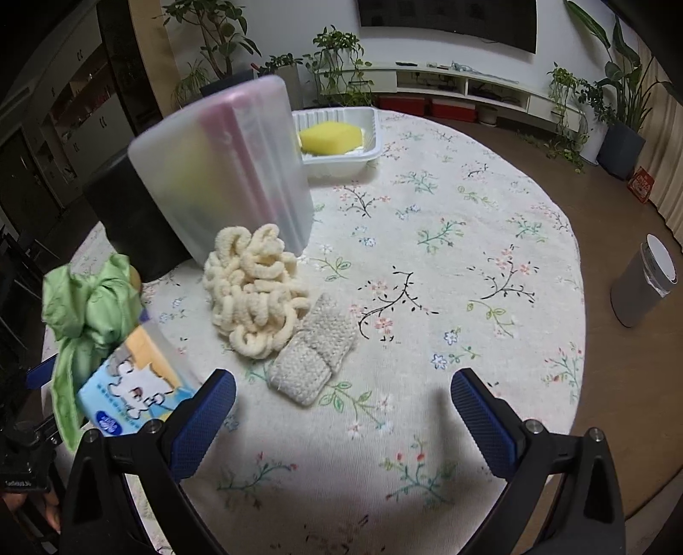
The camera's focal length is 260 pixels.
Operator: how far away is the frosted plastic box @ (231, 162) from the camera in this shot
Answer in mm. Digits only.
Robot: 118
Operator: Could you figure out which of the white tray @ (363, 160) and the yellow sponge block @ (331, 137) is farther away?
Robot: yellow sponge block
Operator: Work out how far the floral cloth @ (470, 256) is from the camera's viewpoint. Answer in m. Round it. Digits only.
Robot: 0.17
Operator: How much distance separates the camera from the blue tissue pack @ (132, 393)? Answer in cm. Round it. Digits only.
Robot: 10
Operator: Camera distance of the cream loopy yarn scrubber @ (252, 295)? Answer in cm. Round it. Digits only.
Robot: 13
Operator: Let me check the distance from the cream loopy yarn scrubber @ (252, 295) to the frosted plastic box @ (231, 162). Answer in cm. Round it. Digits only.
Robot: 7
